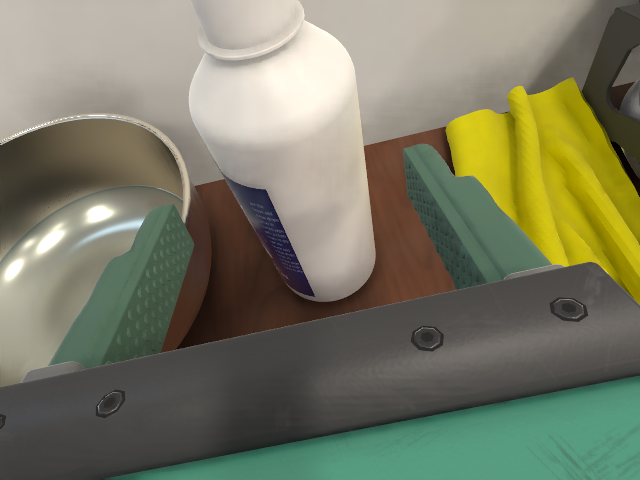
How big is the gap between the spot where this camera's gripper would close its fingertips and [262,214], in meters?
0.029

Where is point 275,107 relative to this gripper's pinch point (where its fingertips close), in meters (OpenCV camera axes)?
(-0.004, -0.028, -0.019)

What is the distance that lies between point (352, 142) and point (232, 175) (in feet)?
0.164

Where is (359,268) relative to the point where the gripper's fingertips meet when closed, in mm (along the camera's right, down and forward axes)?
(34, 33, 84)

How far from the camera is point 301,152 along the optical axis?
0.143m

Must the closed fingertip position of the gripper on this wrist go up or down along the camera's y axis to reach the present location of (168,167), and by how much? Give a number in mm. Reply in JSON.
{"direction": "up", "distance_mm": 34}

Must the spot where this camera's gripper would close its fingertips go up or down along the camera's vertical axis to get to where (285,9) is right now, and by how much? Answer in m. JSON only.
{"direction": "up", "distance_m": 0.056}

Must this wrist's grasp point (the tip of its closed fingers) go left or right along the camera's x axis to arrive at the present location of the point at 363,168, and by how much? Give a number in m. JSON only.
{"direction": "right", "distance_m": 0.030}

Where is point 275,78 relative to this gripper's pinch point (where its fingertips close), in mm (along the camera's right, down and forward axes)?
(-4, -37, -21)

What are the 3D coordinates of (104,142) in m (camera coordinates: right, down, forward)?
(-0.150, -0.068, 0.278)

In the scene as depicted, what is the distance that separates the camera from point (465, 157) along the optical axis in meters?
0.279

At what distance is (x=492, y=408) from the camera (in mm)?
50

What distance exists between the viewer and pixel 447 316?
6.2cm

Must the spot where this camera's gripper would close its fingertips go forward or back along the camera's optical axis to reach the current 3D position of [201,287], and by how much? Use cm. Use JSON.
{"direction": "forward", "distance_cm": 7.5}

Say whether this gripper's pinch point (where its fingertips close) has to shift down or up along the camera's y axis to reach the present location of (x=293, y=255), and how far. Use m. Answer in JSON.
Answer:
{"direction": "down", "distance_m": 0.024}

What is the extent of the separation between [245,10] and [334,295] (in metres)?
0.168

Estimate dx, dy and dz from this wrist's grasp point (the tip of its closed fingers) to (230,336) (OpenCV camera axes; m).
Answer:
(-0.048, 0.078, 0.106)

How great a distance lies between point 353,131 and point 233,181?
5.3 centimetres

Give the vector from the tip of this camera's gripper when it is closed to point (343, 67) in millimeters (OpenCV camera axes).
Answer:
(19, -46, -9)

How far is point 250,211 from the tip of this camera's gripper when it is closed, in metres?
0.036
